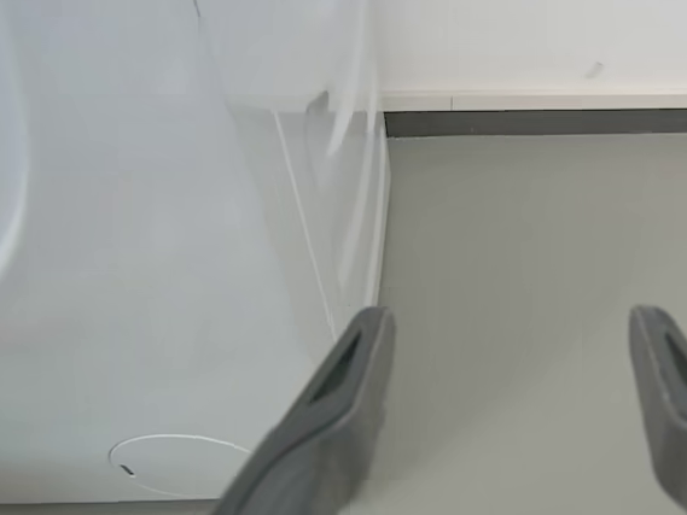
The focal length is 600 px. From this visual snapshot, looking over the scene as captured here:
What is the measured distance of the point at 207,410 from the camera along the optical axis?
414mm

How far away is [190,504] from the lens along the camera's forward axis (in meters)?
0.54

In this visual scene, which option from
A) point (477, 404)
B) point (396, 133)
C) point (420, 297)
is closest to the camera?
point (477, 404)

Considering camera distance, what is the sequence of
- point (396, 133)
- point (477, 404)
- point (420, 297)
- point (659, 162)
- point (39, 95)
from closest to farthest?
point (39, 95) < point (477, 404) < point (420, 297) < point (659, 162) < point (396, 133)

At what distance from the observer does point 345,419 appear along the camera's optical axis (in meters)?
0.09

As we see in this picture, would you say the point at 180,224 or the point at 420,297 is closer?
the point at 180,224

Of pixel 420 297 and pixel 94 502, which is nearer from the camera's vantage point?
pixel 94 502

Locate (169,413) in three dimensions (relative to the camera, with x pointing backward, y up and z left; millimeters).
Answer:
(-419, -101, 109)

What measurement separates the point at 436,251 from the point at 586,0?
39.3cm

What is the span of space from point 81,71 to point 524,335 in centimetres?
49.7

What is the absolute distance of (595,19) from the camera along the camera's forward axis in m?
0.77

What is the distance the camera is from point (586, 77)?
2.709ft

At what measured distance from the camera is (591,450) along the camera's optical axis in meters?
0.51

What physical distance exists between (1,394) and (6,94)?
0.22 m

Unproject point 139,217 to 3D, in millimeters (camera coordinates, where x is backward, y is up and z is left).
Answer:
(-296, 17, 87)

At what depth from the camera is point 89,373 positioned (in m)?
0.39

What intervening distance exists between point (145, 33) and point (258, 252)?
4.21 inches

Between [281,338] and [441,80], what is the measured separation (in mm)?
629

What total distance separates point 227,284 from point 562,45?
67.7 centimetres

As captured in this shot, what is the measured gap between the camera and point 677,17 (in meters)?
0.74

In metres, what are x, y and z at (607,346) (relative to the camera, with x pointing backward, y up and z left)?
(-0.593, -0.095, -0.280)

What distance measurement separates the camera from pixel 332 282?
412 millimetres

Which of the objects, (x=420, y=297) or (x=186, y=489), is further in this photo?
(x=420, y=297)
